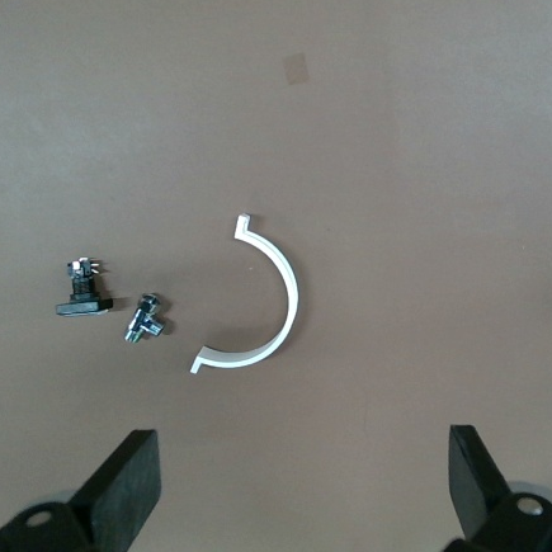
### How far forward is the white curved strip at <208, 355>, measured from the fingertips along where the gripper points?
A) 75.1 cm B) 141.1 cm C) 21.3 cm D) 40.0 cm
D

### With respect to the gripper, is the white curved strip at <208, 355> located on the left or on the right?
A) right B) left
B

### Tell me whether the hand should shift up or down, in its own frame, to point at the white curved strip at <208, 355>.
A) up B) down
B

